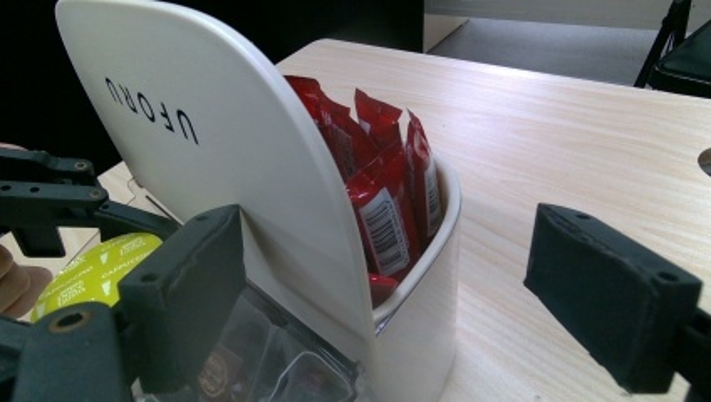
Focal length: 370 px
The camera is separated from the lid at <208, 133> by 9.1 cm.
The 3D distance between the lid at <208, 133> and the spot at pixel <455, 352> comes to 18.0 cm.
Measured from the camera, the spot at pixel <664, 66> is 77.5 cm away.
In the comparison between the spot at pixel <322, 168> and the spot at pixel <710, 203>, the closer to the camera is the spot at pixel <322, 168>.
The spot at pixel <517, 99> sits 38.5 cm from the camera.
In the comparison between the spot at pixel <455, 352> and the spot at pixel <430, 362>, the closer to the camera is the spot at pixel <430, 362>.
